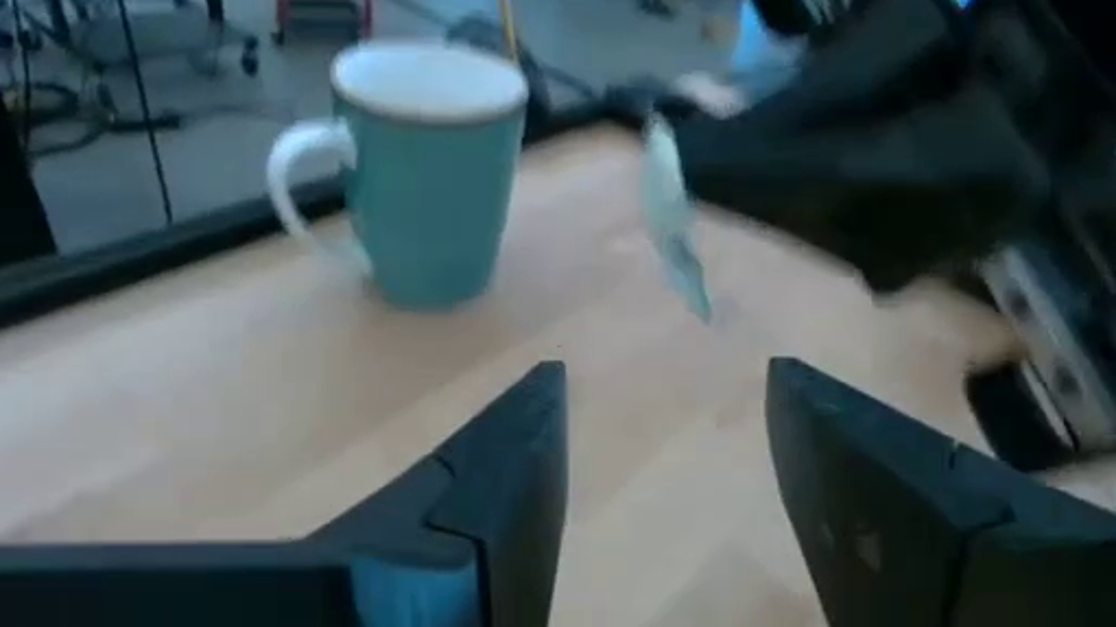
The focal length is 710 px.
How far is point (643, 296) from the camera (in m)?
0.415
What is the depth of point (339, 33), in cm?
297.8
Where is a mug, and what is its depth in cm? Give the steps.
Position in the image: (424, 129)
Opposite edges: (273, 144), (511, 192)
Span in the image = sqrt((511 - 273)^2 + (192 - 144)^2) = 243 px
Physical span ≈ 11.2 cm
Depth = focal length * physical span / span in the image = 710 * 11.2 / 243 = 32.7 cm
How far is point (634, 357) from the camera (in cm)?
37.1
